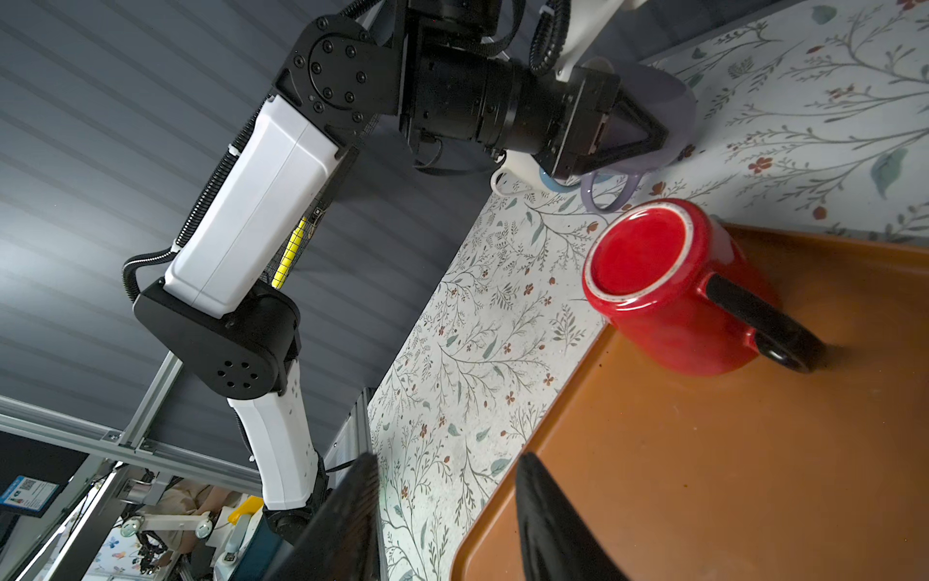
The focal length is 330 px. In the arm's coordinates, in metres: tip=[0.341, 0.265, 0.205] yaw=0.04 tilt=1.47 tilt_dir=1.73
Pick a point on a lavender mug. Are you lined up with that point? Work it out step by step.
Lavender mug: at (674, 96)
Going straight down, the gripper lands: below the picture
Gap right in the picture ≈ 0.166 m
Gap up in the picture ≈ 0.254 m
Picture right, in the arm's axes = (cos(yaw), sin(yaw)) = (cos(0.04), sin(0.04)) = (0.999, 0.040)
Picture up, in the arm's axes = (-sin(yaw), cos(yaw)) = (-0.040, 0.999)
Move = gap right × picture right + gap up × picture up = 0.166 × (0.999, 0.040) + 0.254 × (-0.040, 0.999) = (0.156, 0.260) m
Goal = tip + move = (0.341, 0.265) + (0.156, 0.260) = (0.497, 0.525) m
Distance to move = √(0.156² + 0.260²) = 0.303 m
Lined up (within 0.02 m)? 0.303 ≥ 0.02, so no
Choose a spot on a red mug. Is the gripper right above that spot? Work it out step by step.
Red mug: at (668, 287)
Going straight down, the gripper lands: below the picture
Gap right in the picture ≈ 0.072 m
Gap up in the picture ≈ 0.095 m
Picture right, in the arm's axes = (cos(yaw), sin(yaw)) = (cos(0.04), sin(0.04)) = (0.999, 0.040)
Picture up, in the arm's axes = (-sin(yaw), cos(yaw)) = (-0.040, 0.999)
Move = gap right × picture right + gap up × picture up = 0.072 × (0.999, 0.040) + 0.095 × (-0.040, 0.999) = (0.068, 0.098) m
Goal = tip + move = (0.341, 0.265) + (0.068, 0.098) = (0.409, 0.363) m
Distance to move = √(0.068² + 0.098²) = 0.119 m
Lined up (within 0.02 m)? 0.119 ≥ 0.02, so no
